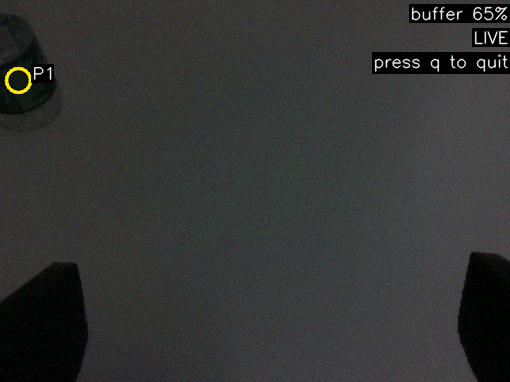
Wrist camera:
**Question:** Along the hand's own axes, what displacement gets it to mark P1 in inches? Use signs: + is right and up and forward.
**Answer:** [-6.4, +0.1, +9.7]

